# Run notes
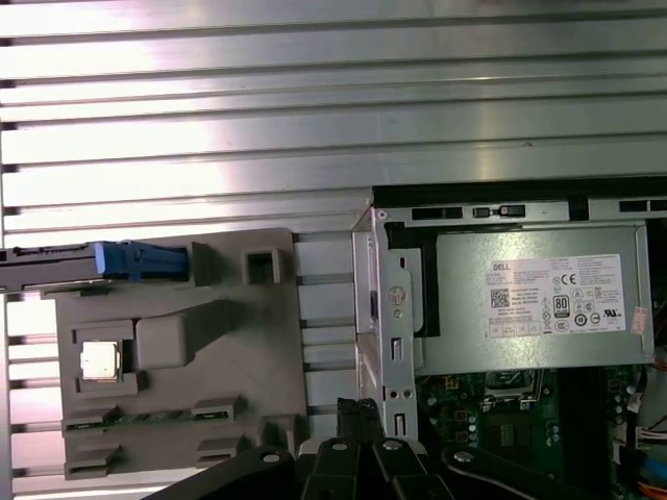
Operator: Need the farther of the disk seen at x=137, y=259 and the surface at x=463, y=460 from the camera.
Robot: disk seen at x=137, y=259
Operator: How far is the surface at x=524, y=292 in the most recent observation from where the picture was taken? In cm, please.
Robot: 22.4
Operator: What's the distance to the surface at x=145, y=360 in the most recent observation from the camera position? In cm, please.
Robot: 23.2
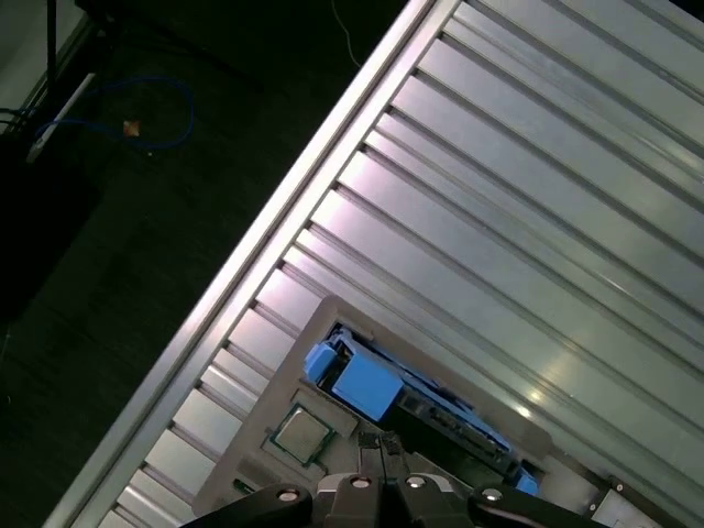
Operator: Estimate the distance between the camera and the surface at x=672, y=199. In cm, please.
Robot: 36.0
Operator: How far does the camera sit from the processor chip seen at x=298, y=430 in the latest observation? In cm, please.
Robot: 33.2
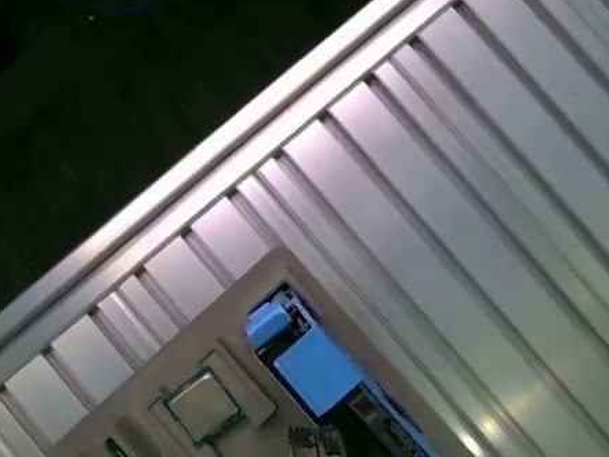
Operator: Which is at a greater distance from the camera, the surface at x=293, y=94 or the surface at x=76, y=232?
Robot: surface at x=76, y=232
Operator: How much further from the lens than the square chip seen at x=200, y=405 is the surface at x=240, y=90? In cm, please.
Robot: 81.4
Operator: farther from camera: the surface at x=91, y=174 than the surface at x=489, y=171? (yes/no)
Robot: yes
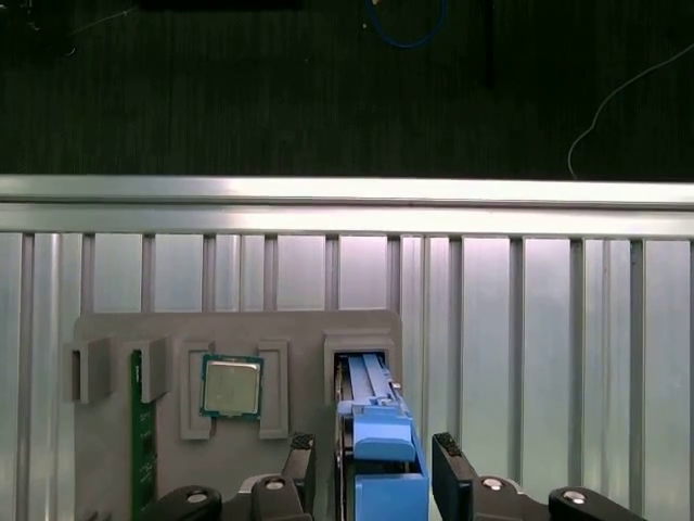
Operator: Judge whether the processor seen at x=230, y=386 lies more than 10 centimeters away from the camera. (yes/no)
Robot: yes
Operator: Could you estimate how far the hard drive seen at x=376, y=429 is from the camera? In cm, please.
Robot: 11.4
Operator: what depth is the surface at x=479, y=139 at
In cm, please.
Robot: 108.2
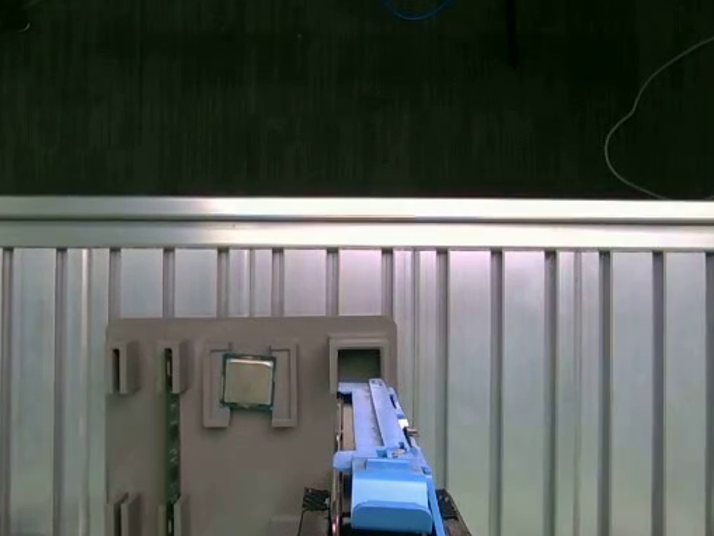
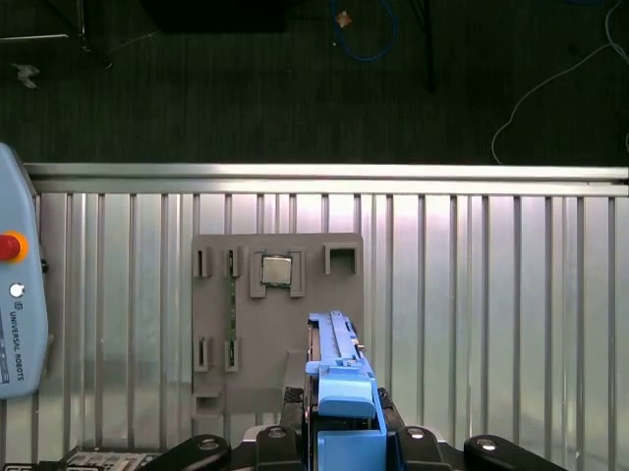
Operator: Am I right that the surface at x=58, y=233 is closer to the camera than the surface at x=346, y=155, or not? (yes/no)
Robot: yes
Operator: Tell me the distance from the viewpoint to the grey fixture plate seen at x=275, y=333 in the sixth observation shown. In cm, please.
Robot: 46.8
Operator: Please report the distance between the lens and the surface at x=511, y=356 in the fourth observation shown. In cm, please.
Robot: 27.5
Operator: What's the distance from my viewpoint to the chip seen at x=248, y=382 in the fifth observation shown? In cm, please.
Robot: 37.7
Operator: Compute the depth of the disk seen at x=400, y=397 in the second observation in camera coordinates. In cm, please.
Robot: 20.2
